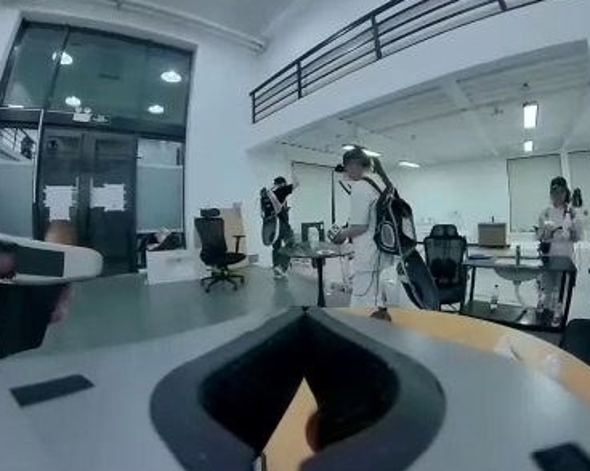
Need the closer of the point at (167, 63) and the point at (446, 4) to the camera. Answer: the point at (446, 4)
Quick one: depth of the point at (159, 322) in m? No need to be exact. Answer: 2.3 metres
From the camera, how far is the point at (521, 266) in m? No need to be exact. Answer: 1.5 metres
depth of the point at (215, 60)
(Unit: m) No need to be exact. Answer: 4.0 metres
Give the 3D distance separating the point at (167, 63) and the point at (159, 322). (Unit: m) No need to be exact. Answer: 4.5 metres
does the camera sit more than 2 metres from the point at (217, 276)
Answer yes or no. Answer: yes
